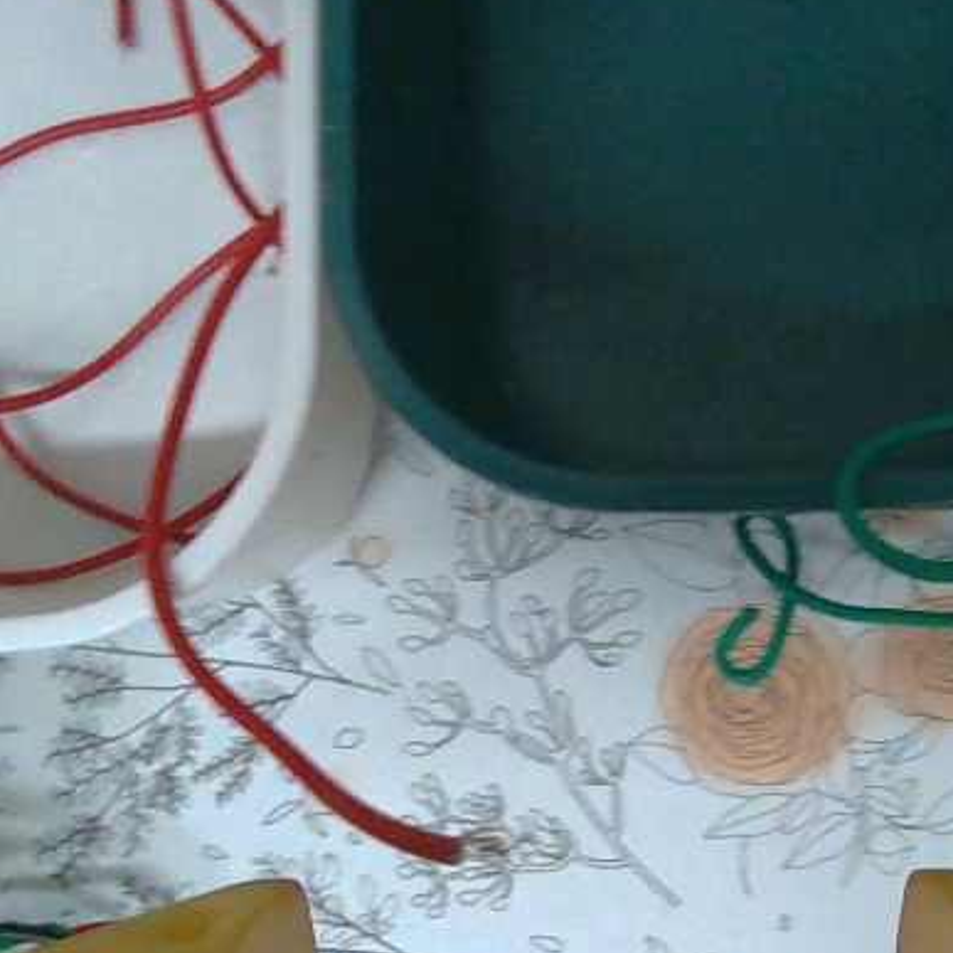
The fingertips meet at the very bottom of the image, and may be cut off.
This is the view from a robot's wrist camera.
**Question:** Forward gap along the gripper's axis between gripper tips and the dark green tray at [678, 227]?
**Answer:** Roughly 153 millimetres ahead of the tips.

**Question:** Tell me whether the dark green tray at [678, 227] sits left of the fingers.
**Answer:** nope

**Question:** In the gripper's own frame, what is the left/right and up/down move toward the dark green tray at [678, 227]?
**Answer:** Move 18 millimetres to the right and 48 millimetres up.

